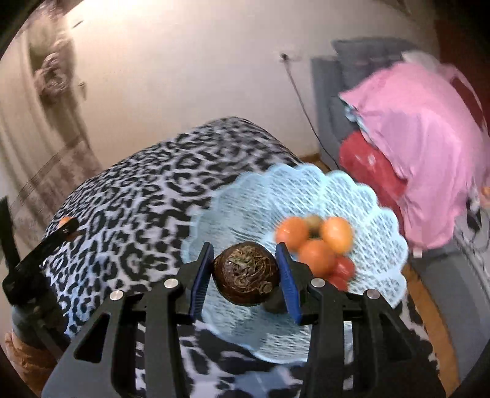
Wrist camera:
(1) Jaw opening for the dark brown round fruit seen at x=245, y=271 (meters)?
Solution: About 0.038 m.
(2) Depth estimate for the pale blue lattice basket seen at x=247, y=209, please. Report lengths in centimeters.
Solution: Around 23.6 cm.
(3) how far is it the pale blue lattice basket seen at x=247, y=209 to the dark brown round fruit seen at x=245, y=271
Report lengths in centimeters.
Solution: Roughly 14.1 cm.
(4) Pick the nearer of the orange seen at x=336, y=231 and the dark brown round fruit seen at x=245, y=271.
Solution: It's the dark brown round fruit.
